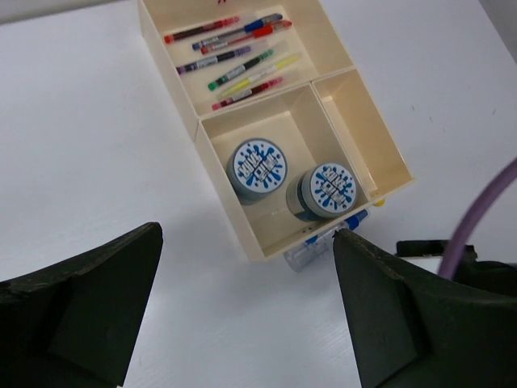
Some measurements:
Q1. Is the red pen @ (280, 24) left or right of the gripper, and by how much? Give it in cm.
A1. right 3.5 centimeters

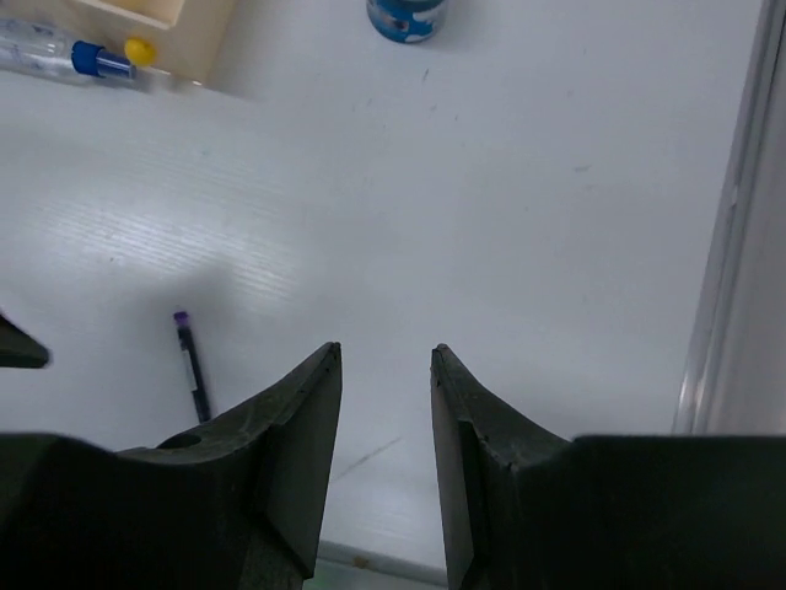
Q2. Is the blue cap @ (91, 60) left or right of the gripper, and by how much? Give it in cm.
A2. left 22.1 centimeters

